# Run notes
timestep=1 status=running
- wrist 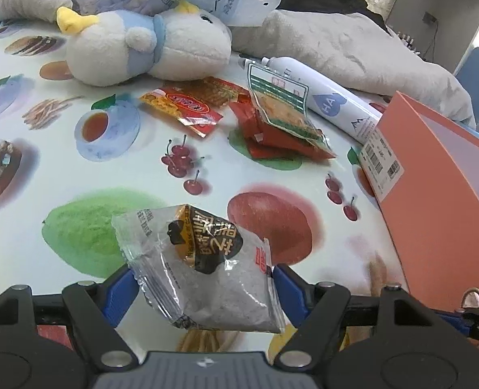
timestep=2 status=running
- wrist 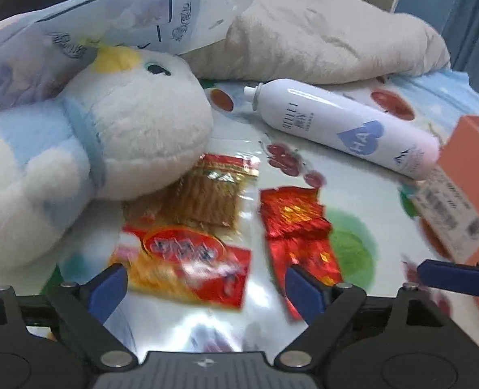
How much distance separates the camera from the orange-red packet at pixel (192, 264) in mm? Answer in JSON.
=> {"value_mm": 195}
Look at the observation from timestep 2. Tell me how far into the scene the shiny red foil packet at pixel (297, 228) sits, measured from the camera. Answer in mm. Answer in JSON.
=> {"value_mm": 222}
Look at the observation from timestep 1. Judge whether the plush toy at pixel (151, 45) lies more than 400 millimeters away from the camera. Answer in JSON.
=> {"value": false}
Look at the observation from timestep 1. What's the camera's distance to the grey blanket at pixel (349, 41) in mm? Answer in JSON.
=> {"value_mm": 614}
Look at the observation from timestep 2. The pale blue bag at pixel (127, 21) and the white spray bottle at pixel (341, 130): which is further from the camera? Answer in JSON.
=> {"value": "white spray bottle"}
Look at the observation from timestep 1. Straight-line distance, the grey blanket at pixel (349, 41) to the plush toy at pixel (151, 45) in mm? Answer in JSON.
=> {"value_mm": 504}
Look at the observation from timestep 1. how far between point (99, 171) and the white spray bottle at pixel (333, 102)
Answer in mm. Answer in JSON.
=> {"value_mm": 340}
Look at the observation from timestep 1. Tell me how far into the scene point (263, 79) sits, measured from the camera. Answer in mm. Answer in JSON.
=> {"value_mm": 405}
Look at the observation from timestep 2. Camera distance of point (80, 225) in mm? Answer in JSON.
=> {"value_mm": 207}
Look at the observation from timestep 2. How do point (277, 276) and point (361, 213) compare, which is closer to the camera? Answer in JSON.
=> {"value": "point (277, 276)"}
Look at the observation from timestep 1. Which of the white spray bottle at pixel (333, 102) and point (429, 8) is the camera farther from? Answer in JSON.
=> {"value": "point (429, 8)"}
